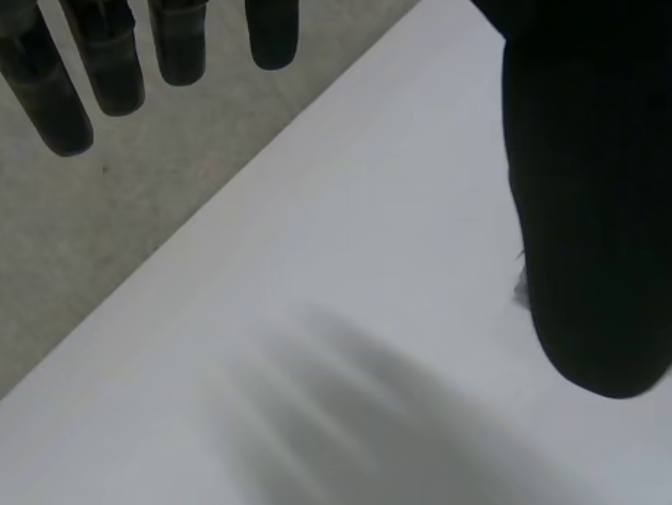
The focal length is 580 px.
1. What depth would a depth sensor at the camera report for the spot at [169, 297]? No need to be exact. Use a full sentence.
The camera sees the spot at [169, 297] at a depth of 0.51 m.
2. farther from camera: the spot at [310, 144] or the spot at [461, 254]? Use a full sentence.
Between the spot at [310, 144] and the spot at [461, 254], the one lying at greater depth is the spot at [310, 144].
3. Are the camera and the spot at [129, 201] separated by more than 1 m? Return a boolean.
false
4. What's the distance to the spot at [336, 364] from the camera position? No need to be exact. Tell me briefly.
The depth of the spot at [336, 364] is 0.31 m.
5. How far does the camera sit from the spot at [511, 323]? No need to be exact. Use a full sentence.
From where the picture was taken, the spot at [511, 323] is about 0.26 m away.
6. depth from camera for the spot at [451, 449]
No need to be exact. Use a full sentence.
Measured from the camera, the spot at [451, 449] is 0.23 m away.
7. Estimate the true distance between the spot at [451, 449] and the spot at [129, 201]. No need to be exact. Use a full sentence.
Taking depth into account, the spot at [451, 449] and the spot at [129, 201] are 0.47 m apart.
